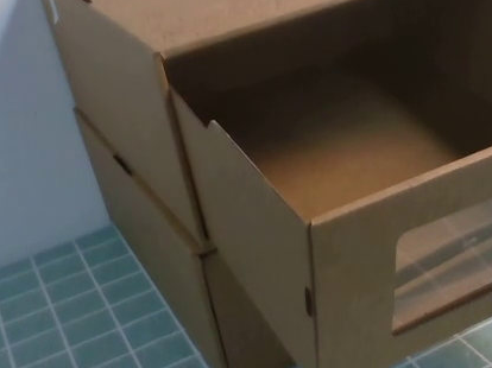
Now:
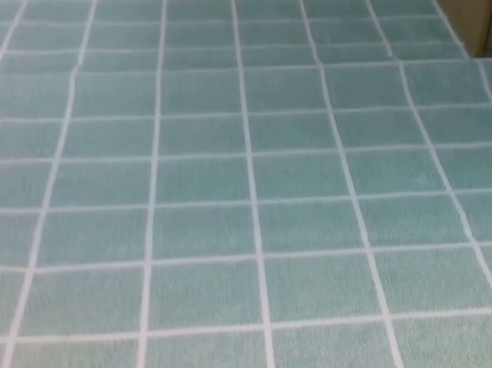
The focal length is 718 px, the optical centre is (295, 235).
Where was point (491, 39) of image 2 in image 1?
out of view
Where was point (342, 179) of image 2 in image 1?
out of view
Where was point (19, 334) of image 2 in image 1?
out of view
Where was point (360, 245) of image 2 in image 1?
out of view
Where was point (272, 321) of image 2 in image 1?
out of view
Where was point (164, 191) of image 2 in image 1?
out of view
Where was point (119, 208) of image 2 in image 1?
out of view
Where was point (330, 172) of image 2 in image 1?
out of view
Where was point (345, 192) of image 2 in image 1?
out of view
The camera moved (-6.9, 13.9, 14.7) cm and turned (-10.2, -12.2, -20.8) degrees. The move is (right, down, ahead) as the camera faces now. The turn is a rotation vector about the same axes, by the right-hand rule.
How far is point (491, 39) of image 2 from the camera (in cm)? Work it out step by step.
Same point in image 1: out of view, so can't triangulate
Depth by eye ≈ 46.1 cm
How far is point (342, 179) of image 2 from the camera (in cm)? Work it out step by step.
Same point in image 1: out of view, so can't triangulate
Depth by eye ≈ 36.7 cm
